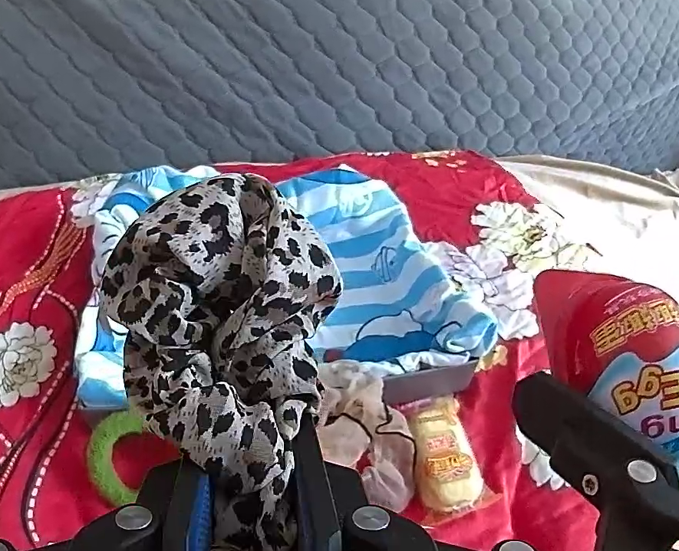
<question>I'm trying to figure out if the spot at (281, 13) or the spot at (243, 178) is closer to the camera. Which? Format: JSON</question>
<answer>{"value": "spot at (243, 178)"}</answer>
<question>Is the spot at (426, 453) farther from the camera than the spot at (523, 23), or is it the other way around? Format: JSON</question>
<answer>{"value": "spot at (523, 23)"}</answer>
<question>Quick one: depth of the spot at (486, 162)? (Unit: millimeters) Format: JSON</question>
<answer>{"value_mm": 690}</answer>
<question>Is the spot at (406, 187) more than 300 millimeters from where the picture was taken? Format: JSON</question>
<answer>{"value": true}</answer>
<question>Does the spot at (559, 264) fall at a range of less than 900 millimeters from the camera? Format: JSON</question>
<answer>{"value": true}</answer>
